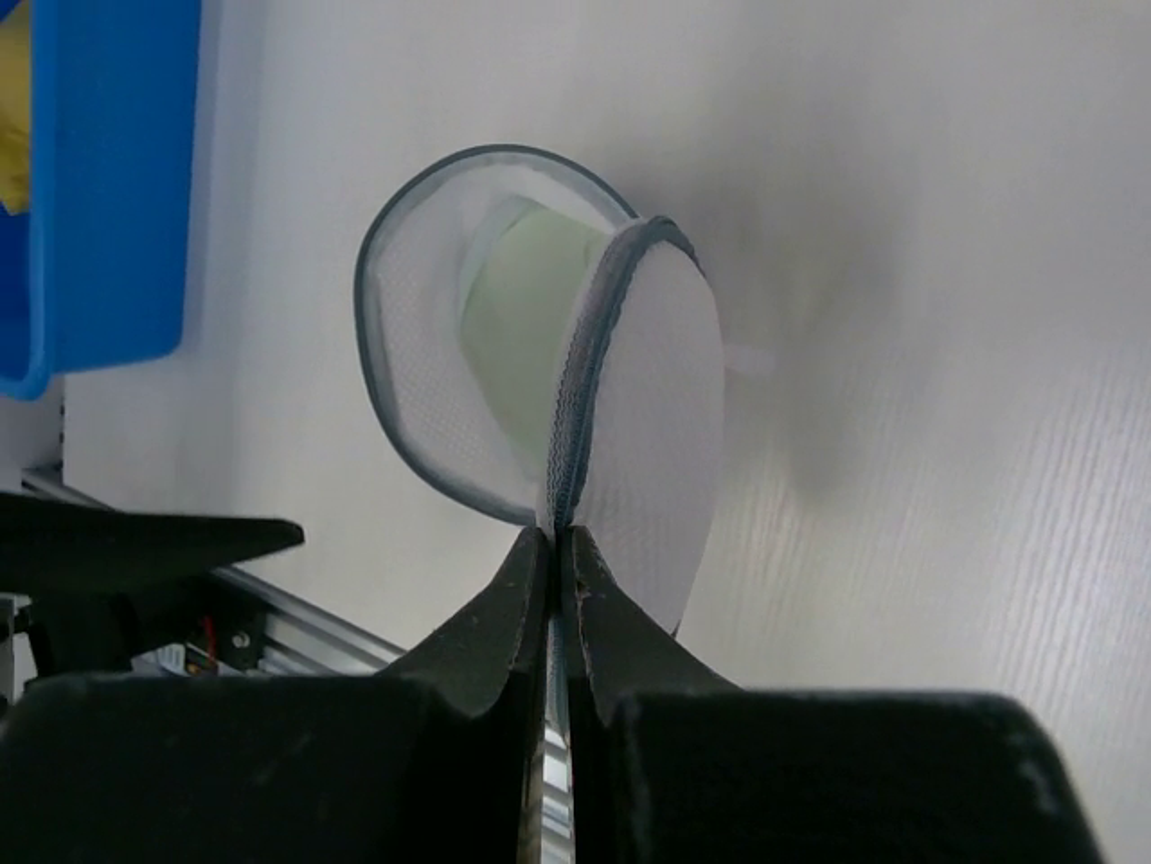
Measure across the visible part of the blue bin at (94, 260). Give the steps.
Physical span ≈ 12.3 cm
Edge pixels: (32, 195), (188, 204)
Span in the image = √((188 - 32)² + (204 - 195)²) = 156 px
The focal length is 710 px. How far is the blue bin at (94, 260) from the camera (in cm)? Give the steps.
Distance = focal length × physical span / span in the image = 710 × 12.3 / 156 = 56.0 cm
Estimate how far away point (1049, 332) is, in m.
0.317
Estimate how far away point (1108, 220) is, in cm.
30.3
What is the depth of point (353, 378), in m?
0.523
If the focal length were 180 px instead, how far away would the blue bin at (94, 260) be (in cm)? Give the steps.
Distance = focal length × physical span / span in the image = 180 × 12.3 / 156 = 14.2 cm
